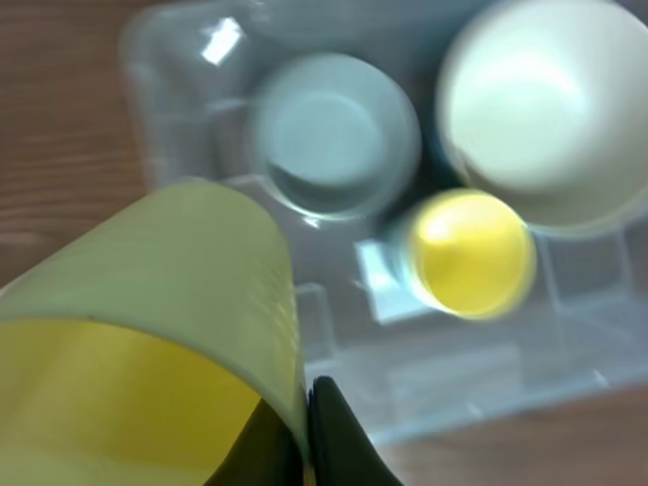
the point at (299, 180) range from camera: 37 cm
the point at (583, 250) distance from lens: 42 cm
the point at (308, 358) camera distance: 39 cm
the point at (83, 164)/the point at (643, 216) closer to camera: the point at (83, 164)
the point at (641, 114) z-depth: 33 cm
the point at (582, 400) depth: 42 cm
